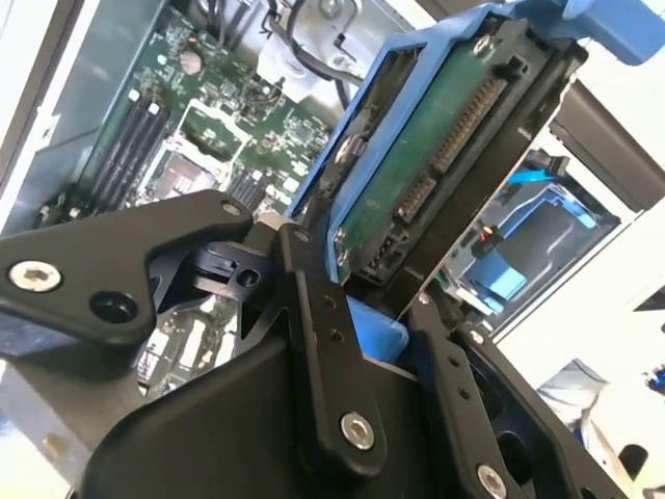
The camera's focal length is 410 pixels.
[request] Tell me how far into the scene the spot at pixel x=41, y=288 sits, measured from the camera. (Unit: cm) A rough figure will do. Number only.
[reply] 6
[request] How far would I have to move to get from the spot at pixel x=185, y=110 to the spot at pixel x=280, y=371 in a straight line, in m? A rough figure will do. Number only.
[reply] 0.36
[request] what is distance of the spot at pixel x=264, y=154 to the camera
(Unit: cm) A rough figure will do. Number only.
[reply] 43
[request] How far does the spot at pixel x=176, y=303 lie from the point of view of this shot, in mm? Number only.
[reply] 96
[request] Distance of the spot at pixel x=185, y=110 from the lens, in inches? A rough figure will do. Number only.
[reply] 15
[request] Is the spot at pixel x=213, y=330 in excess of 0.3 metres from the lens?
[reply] Yep
